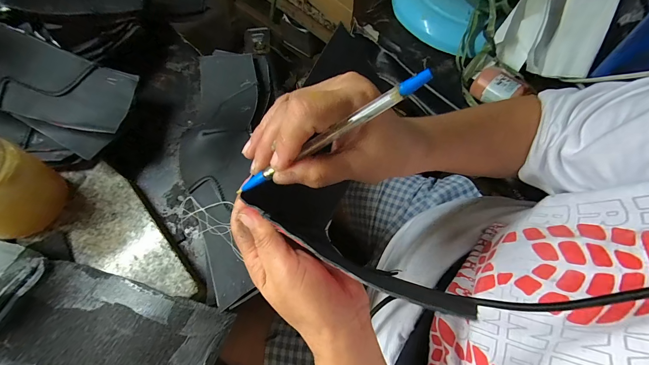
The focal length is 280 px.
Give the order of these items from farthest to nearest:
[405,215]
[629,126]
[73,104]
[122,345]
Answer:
[405,215] → [73,104] → [122,345] → [629,126]

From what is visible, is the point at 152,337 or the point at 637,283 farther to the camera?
the point at 152,337

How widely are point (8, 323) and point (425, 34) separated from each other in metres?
0.643

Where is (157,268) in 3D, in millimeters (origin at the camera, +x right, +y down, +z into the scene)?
(-152, 78, 258)

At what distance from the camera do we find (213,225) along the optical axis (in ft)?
0.918

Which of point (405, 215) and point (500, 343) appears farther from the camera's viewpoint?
point (405, 215)

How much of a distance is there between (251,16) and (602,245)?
58.06 inches

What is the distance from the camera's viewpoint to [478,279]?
25.3 cm

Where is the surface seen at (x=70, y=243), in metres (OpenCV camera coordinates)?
(-0.240, 0.057, 0.268)

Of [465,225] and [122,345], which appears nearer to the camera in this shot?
[122,345]

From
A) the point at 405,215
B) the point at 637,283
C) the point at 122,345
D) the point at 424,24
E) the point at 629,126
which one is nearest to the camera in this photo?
the point at 637,283

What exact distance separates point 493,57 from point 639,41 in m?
0.166

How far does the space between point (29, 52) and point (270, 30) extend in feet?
3.603

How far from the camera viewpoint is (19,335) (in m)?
0.219

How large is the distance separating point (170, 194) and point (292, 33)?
0.994 m

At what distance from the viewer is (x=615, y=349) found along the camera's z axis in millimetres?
156

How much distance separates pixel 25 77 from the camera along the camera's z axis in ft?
0.969

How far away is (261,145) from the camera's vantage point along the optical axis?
7.32 inches

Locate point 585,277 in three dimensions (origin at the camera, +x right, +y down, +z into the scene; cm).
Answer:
(17.5, 6.4, 19.0)

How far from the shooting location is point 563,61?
0.441 metres

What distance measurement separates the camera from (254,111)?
1.031 feet

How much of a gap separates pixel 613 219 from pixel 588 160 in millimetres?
59

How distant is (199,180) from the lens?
290 millimetres
